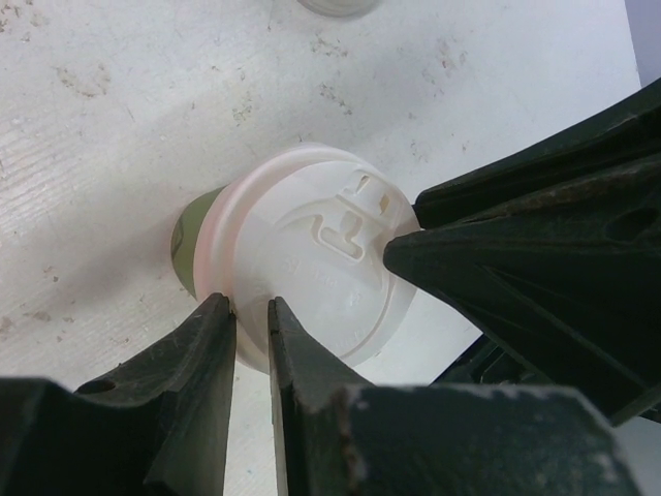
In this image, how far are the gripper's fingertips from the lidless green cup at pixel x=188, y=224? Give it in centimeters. 11.5 cm
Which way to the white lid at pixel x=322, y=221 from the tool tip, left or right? right
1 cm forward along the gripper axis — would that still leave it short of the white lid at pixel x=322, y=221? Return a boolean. true
